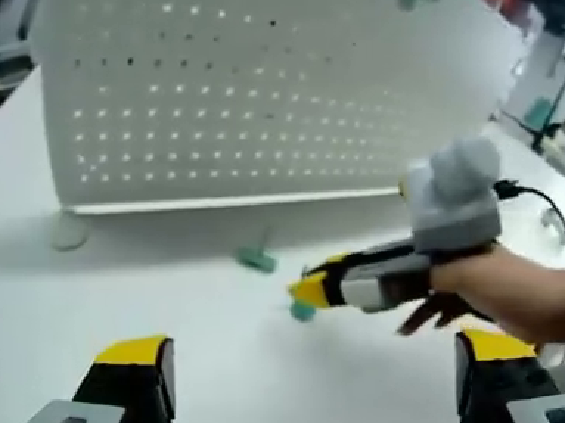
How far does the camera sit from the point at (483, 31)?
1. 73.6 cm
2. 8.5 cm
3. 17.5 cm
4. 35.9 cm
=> 4. 35.9 cm
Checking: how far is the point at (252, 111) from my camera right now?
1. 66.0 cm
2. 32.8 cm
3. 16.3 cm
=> 2. 32.8 cm
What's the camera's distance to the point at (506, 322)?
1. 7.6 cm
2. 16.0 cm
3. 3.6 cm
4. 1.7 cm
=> 2. 16.0 cm
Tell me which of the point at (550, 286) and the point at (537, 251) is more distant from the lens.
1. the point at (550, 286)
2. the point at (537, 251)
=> 2. the point at (537, 251)
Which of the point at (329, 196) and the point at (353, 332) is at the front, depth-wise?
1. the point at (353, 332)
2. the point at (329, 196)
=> 1. the point at (353, 332)
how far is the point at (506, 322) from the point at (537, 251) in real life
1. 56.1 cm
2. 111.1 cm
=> 1. 56.1 cm
